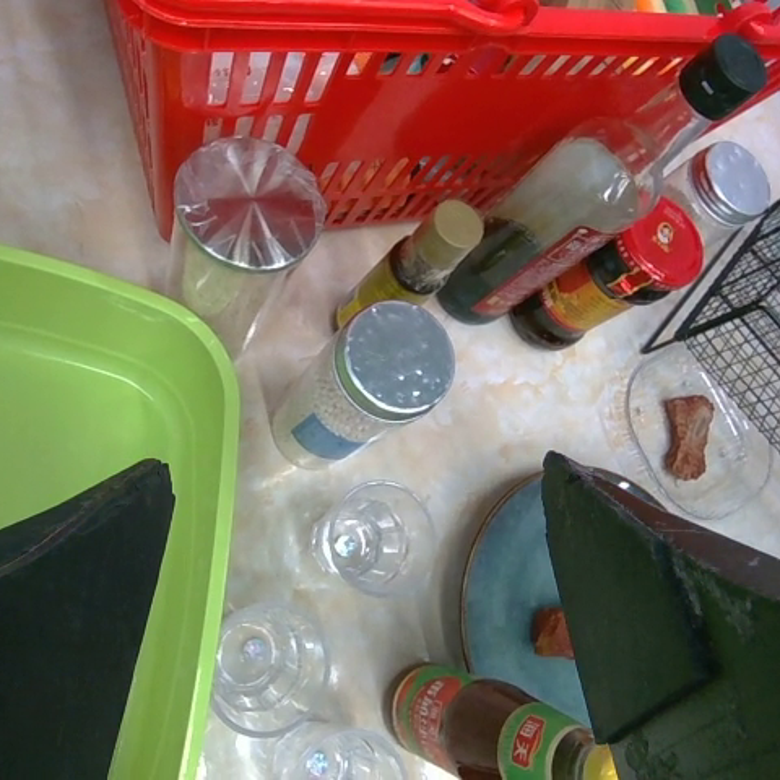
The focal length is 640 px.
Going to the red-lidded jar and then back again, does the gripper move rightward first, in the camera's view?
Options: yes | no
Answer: yes
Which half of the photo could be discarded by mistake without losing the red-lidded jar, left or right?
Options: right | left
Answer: left
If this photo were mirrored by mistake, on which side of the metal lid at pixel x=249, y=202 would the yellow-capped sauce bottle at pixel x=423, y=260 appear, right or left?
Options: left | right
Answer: left
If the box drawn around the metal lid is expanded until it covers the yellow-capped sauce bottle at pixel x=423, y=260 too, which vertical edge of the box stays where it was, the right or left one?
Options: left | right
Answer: left
